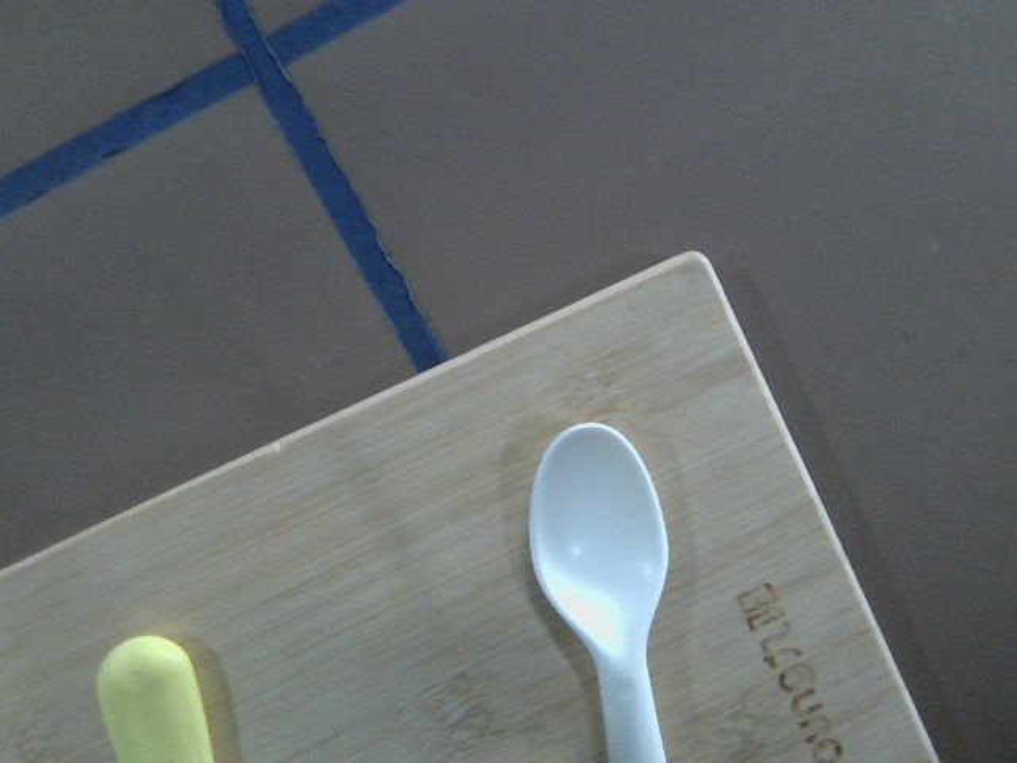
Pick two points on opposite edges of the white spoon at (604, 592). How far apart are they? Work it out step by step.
Actual span ≈ 2.9 cm
Endpoints: (544, 592), (660, 592)
Apparent span = 660 - 544 = 116 px
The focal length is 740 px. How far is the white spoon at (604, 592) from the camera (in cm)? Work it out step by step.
Depth = focal length · actual span / apparent span = 740 · 2.9 / 116 = 18.5 cm
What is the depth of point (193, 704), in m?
0.179
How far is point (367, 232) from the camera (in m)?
0.203
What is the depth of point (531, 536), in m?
0.183
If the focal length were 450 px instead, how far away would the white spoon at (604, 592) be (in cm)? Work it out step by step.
Depth = focal length · actual span / apparent span = 450 · 2.9 / 116 = 11.2 cm
